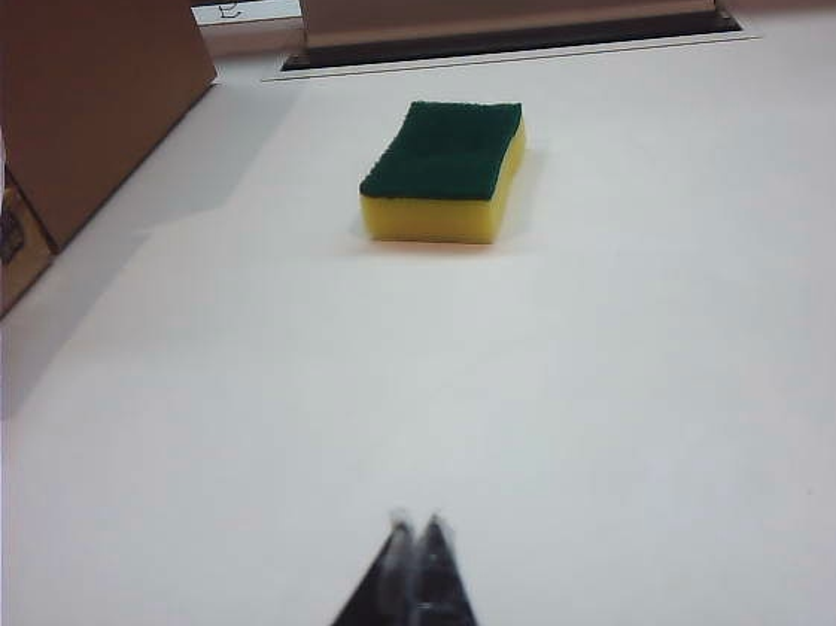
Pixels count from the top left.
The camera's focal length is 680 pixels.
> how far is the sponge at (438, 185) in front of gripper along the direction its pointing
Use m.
0.252
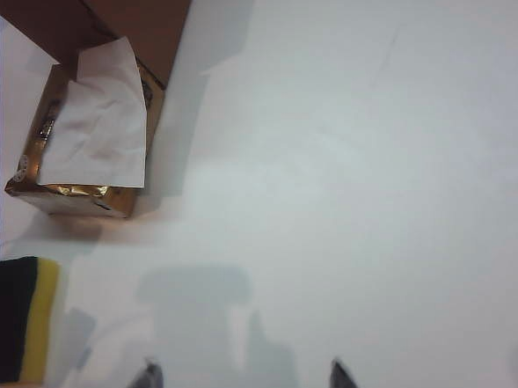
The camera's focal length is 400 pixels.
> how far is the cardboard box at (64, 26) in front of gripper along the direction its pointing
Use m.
0.306
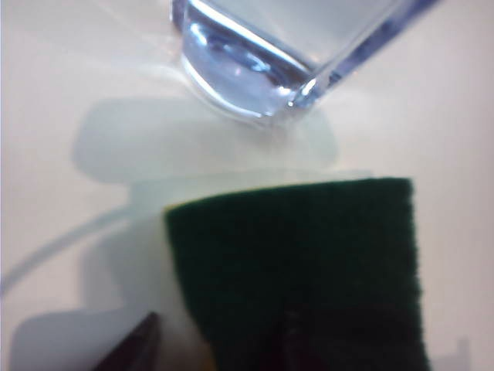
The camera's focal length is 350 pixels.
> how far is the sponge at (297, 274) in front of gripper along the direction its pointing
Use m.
0.020
